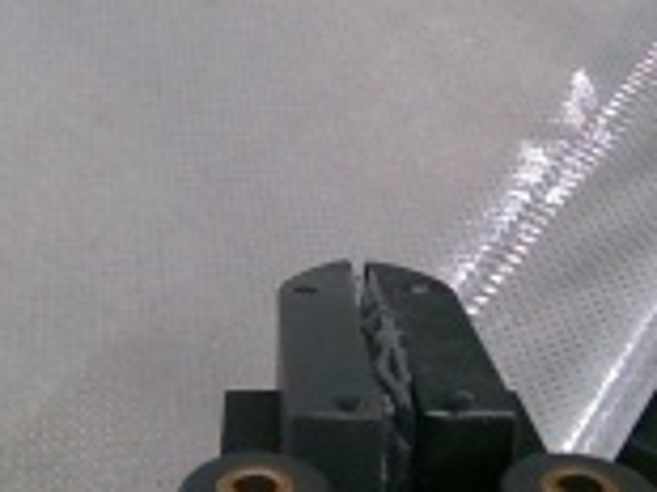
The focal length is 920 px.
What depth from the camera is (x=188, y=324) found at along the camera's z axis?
206 mm

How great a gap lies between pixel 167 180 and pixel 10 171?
1.47 inches

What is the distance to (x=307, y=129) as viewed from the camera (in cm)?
24.2

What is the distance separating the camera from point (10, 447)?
0.18 metres

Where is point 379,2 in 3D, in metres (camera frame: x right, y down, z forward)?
(0.014, -0.069, 0.273)

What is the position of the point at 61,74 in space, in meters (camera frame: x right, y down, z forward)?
(-0.069, -0.044, 0.237)

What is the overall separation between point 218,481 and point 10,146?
16.6cm

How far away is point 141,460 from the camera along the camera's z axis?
187 mm

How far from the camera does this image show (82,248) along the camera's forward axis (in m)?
0.21

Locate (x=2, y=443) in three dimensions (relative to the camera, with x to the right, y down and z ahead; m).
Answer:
(-0.067, 0.041, 0.183)

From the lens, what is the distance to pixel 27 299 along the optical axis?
0.661ft

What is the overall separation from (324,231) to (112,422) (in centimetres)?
7.0

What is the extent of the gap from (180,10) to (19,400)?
12.1 centimetres

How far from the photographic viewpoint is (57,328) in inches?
7.83

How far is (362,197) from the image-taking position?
23.3cm

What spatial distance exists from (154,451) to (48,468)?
0.072ft

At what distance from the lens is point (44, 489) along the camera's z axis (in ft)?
0.59
